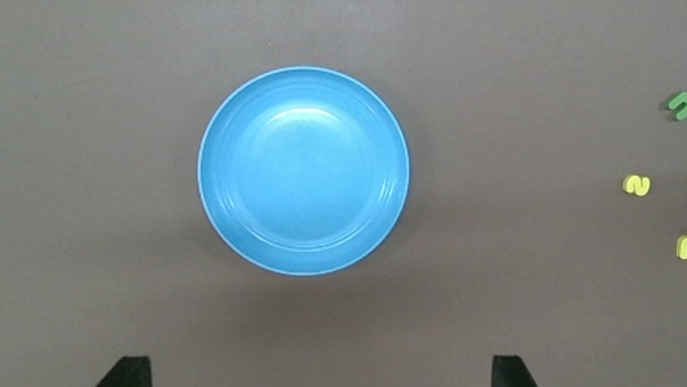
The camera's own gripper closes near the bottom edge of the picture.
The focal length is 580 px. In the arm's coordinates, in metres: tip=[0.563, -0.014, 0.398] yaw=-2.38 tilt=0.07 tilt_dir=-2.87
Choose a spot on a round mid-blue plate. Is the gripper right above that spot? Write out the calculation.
Round mid-blue plate: pixel (304, 151)
Going straight down, the gripper lands at: (323, 166)
Error right in the picture ≈ -0.019 m
Error up in the picture ≈ 0.015 m
Picture right, in the arm's axes = (cos(yaw), sin(yaw)) = (cos(-2.38), sin(-2.38)) = (-0.724, -0.690)
Picture up, in the arm's axes = (-sin(yaw), cos(yaw)) = (0.690, -0.724)
Move = error right * picture right + error up * picture up = -0.019 * (-0.724, -0.690) + 0.015 * (0.690, -0.724) = (0.024, 0.002) m
Target = tip + move = (0.563, -0.014) + (0.024, 0.002) = (0.587, -0.012) m
Distance to move = sqrt(0.024^2 + 0.002^2) = 0.024 m
Lined up (within 0.02 m)? 0.024 >= 0.02, so no
